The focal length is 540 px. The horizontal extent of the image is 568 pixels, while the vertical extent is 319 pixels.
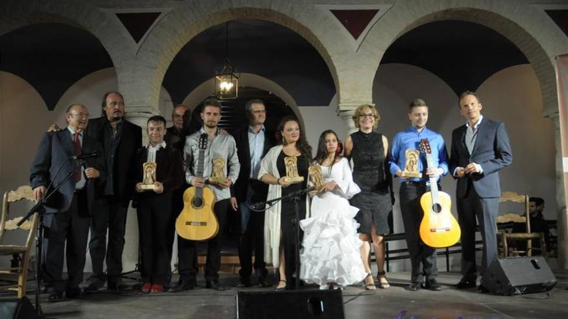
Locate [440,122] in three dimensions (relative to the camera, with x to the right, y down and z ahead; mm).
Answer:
(2600, -611, 9039)

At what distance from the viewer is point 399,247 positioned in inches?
352

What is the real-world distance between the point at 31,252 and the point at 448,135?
6861 millimetres

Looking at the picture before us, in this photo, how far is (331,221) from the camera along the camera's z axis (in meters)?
4.58

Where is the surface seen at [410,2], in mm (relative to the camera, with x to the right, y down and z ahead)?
(1545, -1911, 6629)

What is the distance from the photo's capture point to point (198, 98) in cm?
988

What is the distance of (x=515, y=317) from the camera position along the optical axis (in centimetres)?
364

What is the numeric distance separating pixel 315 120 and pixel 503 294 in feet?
16.9

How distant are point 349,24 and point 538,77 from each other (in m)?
2.48

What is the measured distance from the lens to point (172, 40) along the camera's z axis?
260 inches

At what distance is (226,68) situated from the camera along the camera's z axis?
7.52 m

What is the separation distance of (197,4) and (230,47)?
246 centimetres

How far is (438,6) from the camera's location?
21.6 ft

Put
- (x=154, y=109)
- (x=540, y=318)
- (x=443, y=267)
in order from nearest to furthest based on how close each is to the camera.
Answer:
(x=540, y=318) < (x=154, y=109) < (x=443, y=267)

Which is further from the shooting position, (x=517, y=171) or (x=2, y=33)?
(x=517, y=171)

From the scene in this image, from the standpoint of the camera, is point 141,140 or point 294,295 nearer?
point 294,295

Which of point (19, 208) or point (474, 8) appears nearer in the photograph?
point (474, 8)

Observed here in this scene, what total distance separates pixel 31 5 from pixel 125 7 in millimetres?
1127

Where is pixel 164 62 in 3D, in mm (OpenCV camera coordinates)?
(-1458, -1187, 6625)

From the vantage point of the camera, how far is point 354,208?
477cm

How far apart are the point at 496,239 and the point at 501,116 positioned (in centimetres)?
457

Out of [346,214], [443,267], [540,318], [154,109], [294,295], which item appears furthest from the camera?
[443,267]

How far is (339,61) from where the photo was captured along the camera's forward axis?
6543 mm
